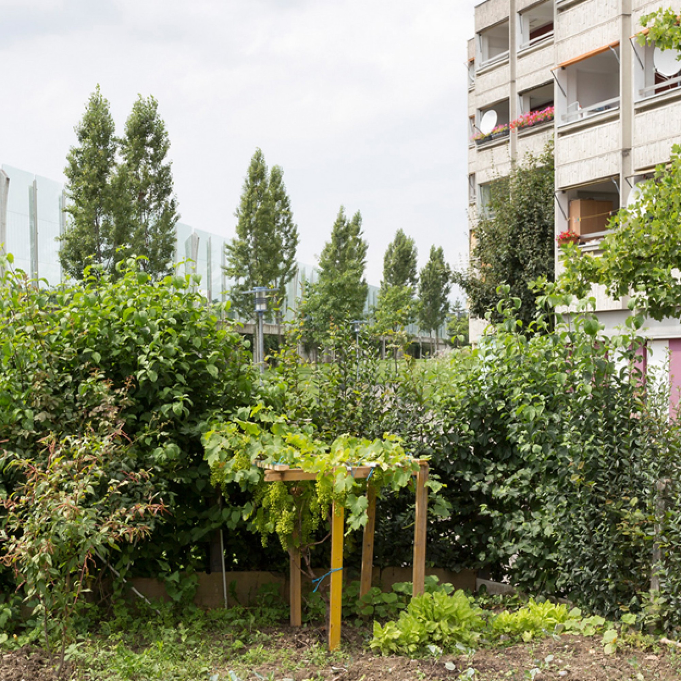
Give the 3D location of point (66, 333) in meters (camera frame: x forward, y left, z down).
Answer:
(5.00, 1.85, -0.04)

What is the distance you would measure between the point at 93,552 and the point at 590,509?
2950 millimetres

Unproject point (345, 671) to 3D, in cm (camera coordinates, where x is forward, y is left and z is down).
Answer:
(399, -2, 178)

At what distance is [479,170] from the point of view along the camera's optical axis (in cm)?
2850

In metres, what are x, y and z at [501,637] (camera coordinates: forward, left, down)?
(4.49, -0.97, 1.80)

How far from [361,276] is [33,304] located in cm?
4278

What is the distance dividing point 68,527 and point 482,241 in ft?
65.0

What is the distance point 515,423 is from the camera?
520 cm

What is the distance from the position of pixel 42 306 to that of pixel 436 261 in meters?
63.0

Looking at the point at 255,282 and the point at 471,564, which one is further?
the point at 255,282

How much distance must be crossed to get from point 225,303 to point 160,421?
0.96m

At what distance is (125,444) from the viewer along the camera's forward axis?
4.92 m

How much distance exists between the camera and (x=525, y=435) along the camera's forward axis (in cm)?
503

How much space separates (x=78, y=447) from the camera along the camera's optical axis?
404 cm

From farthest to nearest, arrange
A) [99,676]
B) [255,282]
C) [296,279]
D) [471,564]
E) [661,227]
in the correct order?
[296,279] → [255,282] → [661,227] → [471,564] → [99,676]

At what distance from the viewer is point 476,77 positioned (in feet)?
94.7

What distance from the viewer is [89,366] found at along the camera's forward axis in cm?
504

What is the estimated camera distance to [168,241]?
27.1m

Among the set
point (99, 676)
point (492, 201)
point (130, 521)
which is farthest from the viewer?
point (492, 201)

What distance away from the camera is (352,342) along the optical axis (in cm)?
574

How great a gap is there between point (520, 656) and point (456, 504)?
1490mm

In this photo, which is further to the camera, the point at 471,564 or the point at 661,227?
the point at 661,227

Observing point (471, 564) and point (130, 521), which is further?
point (471, 564)
